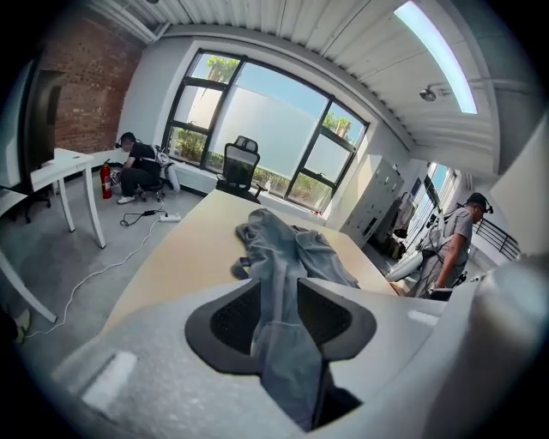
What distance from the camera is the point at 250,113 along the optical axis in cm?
180.4

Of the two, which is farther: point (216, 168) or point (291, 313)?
point (216, 168)

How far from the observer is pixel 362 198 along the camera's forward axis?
183.1 cm

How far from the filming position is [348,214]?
1963 millimetres

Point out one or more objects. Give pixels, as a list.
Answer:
- grey cloth (288, 342)

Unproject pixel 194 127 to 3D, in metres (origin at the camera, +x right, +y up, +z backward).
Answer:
(-1.413, 1.538, -1.749)

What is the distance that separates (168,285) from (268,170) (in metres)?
2.31

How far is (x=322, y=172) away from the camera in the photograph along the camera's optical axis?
236.3cm

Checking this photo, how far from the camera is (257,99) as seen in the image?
170.0 cm

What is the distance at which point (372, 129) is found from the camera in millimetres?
1807

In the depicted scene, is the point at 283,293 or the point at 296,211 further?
the point at 296,211

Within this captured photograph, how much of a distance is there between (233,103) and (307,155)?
157.1cm

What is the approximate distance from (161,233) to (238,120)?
2.02 metres

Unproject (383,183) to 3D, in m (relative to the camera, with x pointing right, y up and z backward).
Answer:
(1.783, 0.551, -1.747)

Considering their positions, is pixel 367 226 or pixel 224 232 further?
pixel 367 226

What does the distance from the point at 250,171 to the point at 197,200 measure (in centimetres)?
99.9

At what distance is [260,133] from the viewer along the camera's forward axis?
6.467 ft

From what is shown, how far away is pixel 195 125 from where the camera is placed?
174.1 cm
